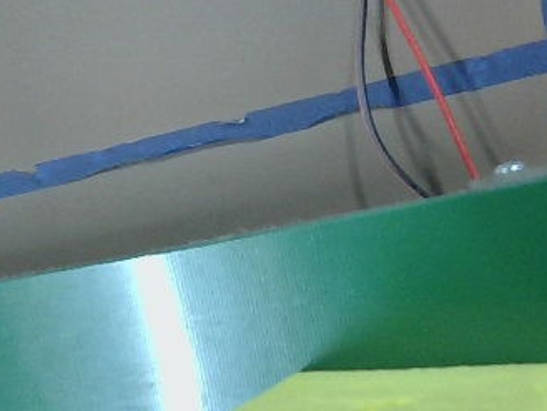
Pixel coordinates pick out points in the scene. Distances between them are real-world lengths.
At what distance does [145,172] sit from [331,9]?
0.264 feet

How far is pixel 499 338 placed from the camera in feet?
0.51

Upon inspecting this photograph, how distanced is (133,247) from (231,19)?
82 millimetres

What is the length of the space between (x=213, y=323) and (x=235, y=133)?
0.09m

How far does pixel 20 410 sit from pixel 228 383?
0.06 metres

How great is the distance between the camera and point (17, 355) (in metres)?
0.19

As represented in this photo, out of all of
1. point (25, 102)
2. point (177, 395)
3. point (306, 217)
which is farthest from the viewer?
point (25, 102)

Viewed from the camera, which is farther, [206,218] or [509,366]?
[206,218]

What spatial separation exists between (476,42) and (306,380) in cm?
12.1

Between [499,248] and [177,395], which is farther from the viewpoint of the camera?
[177,395]

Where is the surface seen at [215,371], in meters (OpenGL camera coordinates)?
(-0.013, -0.038, -0.175)

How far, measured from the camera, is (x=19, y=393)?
192 millimetres

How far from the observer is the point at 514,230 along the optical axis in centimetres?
15.5

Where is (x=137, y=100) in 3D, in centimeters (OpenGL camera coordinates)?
(-4.5, 3.5, -26.3)

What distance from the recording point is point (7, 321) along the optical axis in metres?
0.19

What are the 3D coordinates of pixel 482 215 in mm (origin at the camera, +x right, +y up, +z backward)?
(43, -2, -157)

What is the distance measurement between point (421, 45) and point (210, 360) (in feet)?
0.38

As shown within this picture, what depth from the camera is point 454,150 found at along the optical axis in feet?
0.75

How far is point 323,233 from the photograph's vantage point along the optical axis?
0.551ft

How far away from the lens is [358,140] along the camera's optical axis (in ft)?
0.78

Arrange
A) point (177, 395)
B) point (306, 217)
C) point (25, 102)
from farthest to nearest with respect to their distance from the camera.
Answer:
point (25, 102) → point (306, 217) → point (177, 395)

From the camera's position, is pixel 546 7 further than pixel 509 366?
Yes

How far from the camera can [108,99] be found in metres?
0.27
